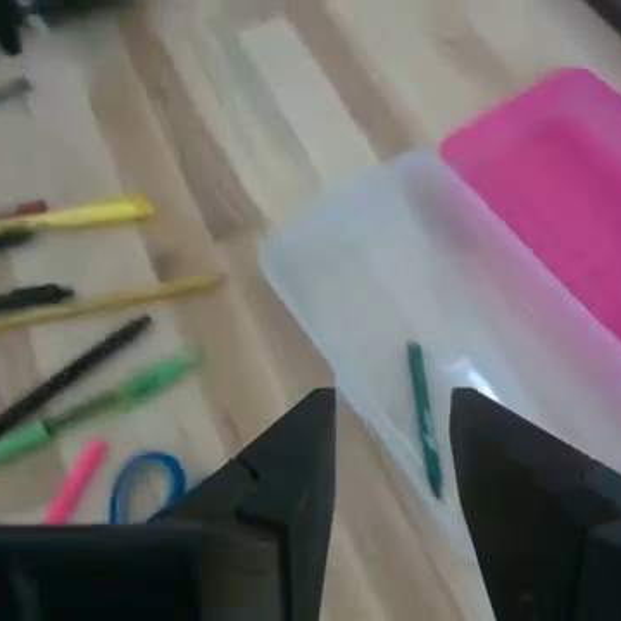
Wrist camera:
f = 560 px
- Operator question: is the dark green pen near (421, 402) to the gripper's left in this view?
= No
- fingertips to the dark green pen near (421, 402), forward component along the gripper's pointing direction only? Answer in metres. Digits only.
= 0.189
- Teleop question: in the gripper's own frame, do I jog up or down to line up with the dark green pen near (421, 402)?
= down
